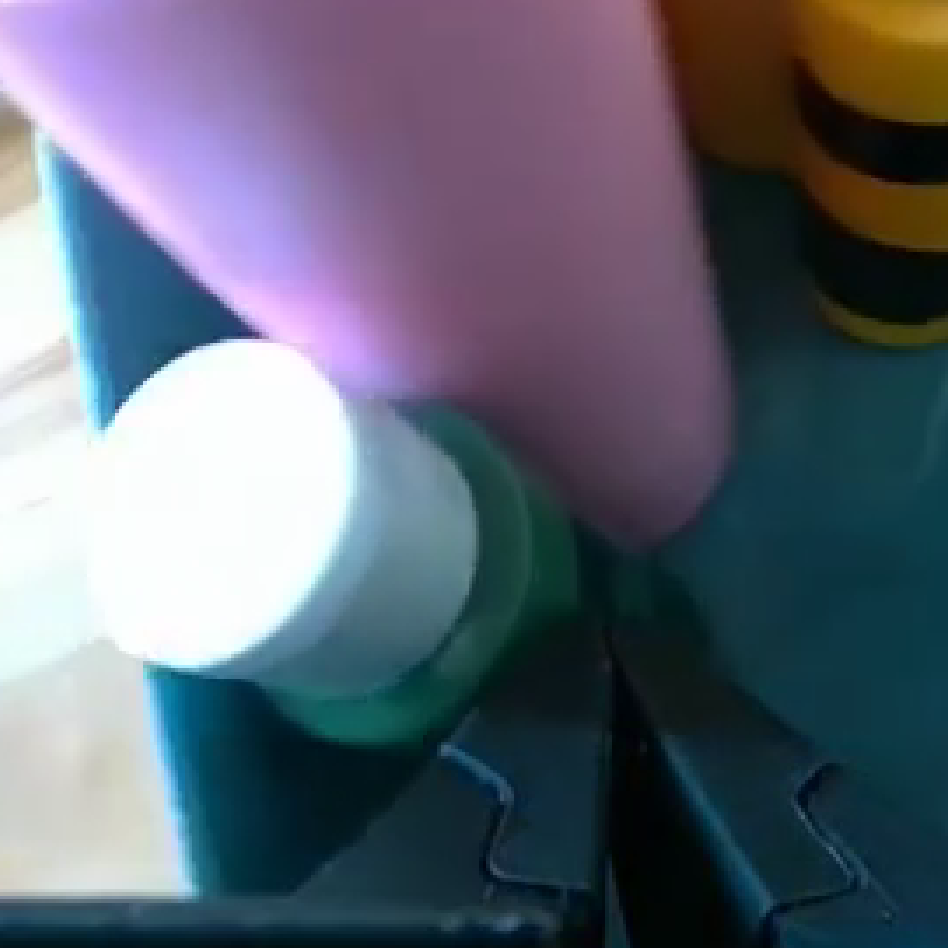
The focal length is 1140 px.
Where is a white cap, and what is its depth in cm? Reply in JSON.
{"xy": [288, 519], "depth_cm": 8.2}
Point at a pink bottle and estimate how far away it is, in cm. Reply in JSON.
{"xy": [313, 29], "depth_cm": 6.5}
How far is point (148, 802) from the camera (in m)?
0.194
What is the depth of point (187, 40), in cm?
6.4
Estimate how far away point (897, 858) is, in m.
0.061
